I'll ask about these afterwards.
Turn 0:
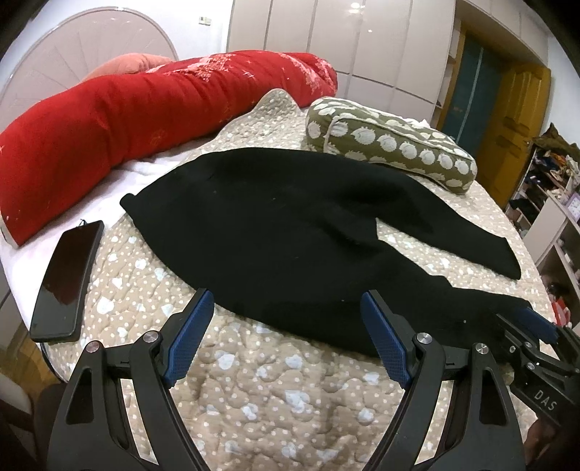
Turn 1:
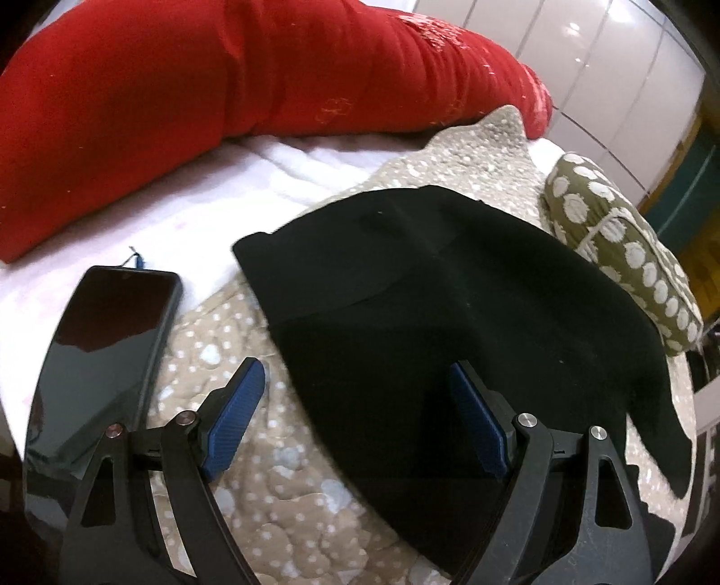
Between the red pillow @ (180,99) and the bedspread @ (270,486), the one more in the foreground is the bedspread.
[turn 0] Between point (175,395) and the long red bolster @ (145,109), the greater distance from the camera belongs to the long red bolster @ (145,109).
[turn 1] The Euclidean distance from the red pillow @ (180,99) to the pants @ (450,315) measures 7.9 inches.
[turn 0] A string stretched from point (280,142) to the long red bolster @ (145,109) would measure 11.3 inches.
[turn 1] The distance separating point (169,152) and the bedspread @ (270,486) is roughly 8.2 inches.
